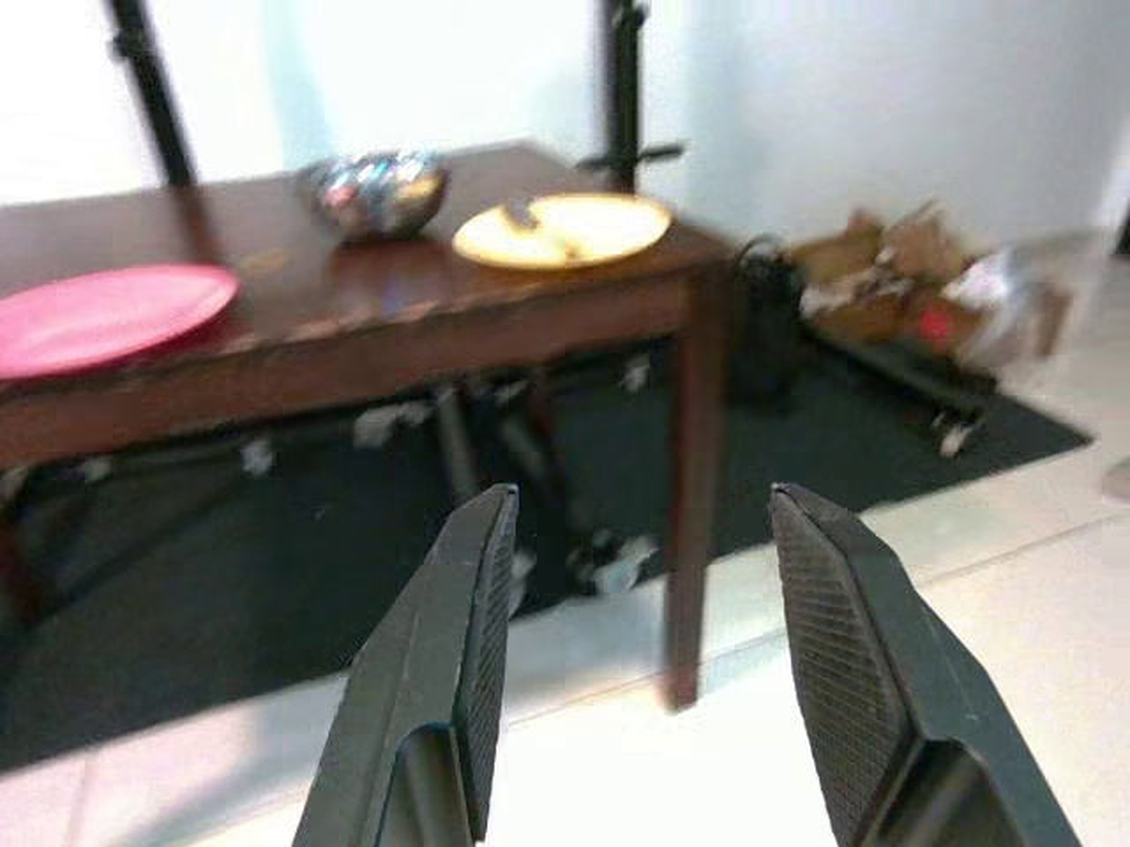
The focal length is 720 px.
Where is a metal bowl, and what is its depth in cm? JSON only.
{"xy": [375, 194], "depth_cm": 69.3}
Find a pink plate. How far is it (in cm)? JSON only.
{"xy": [96, 318], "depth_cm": 58.1}
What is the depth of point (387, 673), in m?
0.071
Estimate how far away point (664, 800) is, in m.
0.838
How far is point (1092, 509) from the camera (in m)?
1.222
